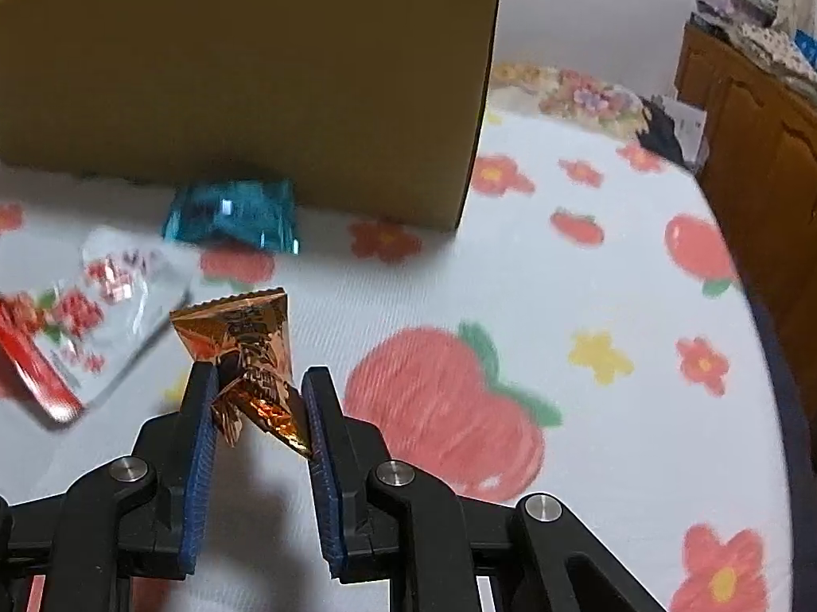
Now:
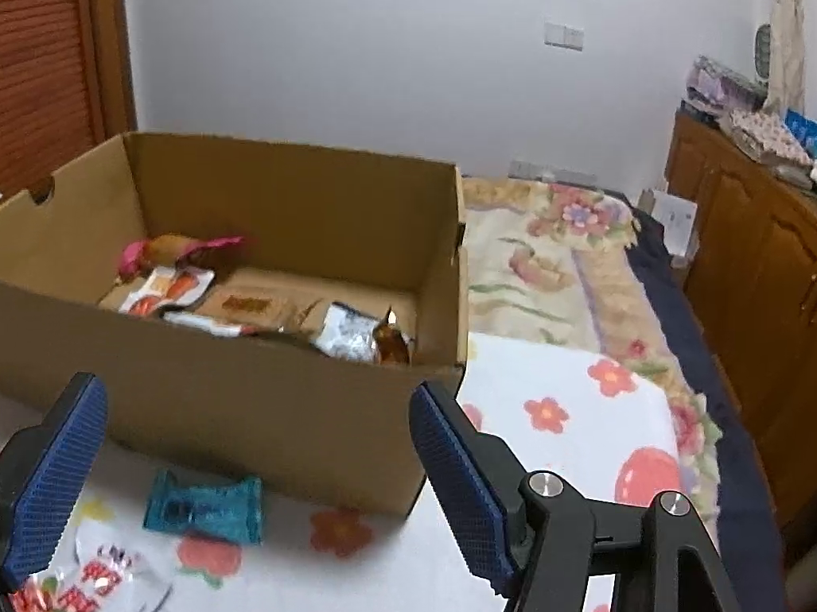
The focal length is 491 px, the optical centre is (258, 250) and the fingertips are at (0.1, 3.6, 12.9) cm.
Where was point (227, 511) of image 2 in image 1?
[255, 214]
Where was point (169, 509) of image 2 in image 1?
[189, 213]
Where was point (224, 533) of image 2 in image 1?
[253, 240]
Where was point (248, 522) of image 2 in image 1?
[279, 229]
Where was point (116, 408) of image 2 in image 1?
[131, 134]
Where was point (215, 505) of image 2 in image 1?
[241, 205]
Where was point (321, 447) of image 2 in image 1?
[360, 115]
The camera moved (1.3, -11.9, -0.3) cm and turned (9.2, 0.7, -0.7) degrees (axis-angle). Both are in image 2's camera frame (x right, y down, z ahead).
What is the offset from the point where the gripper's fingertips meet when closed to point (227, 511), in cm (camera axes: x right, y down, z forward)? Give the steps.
In image 1: (255, 214)
Lens distortion: too large to triangulate
Depth by eye ≈ 23.2 cm
Right of the camera ≈ -1.6 cm
Down from the camera ≈ 13.7 cm
From the fingertips = (right, down, depth) - fingertips = (-1.6, 13.7, 23.2) - (0.1, 3.6, 12.9) = (-1.7, 10.1, 10.3) cm
Between the fingers? no
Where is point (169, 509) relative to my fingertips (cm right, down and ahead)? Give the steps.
In image 1: (189, 213)
Lens distortion: too large to triangulate
Depth by eye ≈ 23.5 cm
Right of the camera ≈ -4.8 cm
Down from the camera ≈ 13.9 cm
From the fingertips = (right, down, depth) - fingertips = (-4.8, 13.9, 23.5) - (0.1, 3.6, 12.9) = (-4.9, 10.3, 10.6) cm
Between the fingers? no
